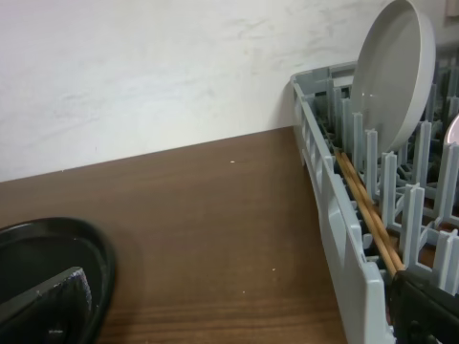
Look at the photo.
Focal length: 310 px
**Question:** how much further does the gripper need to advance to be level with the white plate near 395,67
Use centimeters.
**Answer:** 32.5 centimeters

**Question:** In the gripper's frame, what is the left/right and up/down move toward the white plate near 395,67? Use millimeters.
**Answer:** right: 195 millimeters, up: 30 millimeters

